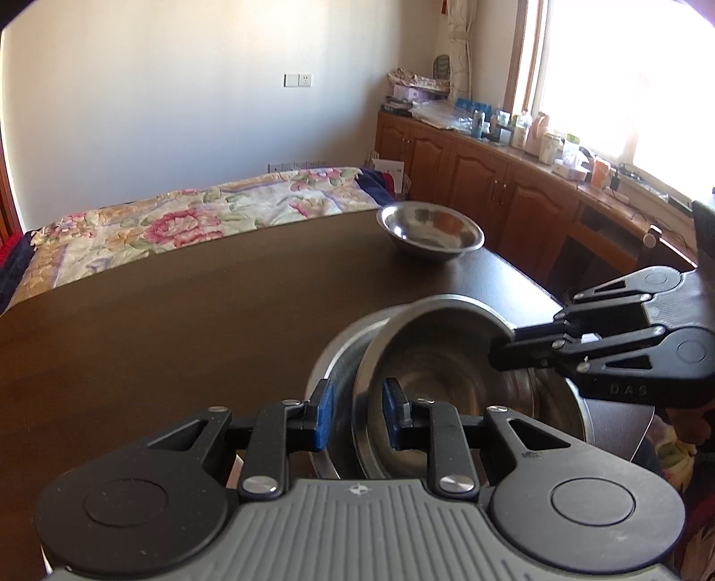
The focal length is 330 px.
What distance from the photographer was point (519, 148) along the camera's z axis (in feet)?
4.791

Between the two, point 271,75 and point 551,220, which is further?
point 271,75

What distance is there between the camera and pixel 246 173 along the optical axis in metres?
1.919

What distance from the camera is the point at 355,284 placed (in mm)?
353

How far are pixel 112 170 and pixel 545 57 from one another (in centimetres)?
265.4

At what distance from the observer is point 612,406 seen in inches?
9.70

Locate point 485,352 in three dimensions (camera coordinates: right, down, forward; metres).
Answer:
(0.078, 0.026, 0.198)

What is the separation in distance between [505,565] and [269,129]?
2.204 m

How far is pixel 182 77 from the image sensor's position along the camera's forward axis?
1.336 m

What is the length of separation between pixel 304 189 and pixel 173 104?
44.32 inches

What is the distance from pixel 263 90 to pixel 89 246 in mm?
1420

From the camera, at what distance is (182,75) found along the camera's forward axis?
4.383 feet

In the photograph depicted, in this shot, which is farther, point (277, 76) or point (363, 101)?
point (363, 101)

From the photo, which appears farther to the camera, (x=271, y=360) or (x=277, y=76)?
(x=277, y=76)

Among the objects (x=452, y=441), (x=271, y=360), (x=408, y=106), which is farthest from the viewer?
(x=408, y=106)

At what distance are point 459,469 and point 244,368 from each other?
8.53 inches

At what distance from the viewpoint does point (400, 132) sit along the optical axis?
6.225 feet

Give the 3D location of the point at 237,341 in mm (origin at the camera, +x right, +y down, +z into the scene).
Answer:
(-106, 26, 272)

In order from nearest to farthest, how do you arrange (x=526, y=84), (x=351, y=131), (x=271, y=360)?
(x=271, y=360) → (x=526, y=84) → (x=351, y=131)

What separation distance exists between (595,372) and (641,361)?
27 mm

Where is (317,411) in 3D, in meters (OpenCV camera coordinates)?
(-0.014, 0.034, 0.108)

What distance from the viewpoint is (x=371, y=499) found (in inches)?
2.32

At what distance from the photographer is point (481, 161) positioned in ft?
4.693
